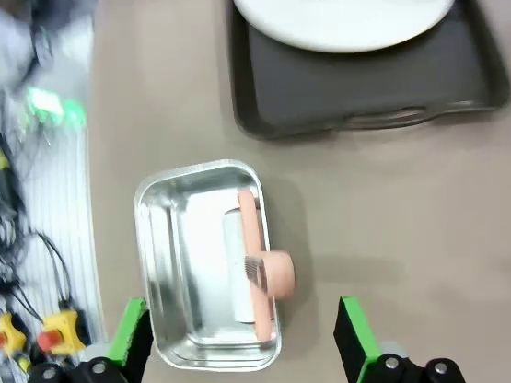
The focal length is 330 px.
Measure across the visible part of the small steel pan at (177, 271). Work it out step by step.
Actual span ≈ 18.8 cm
Edges: (194, 166), (219, 370)
Span in the image = sqrt((219 - 194)^2 + (370 - 166)^2) = 206 px
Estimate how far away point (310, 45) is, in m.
0.301
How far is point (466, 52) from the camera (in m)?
0.270
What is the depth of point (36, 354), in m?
0.608
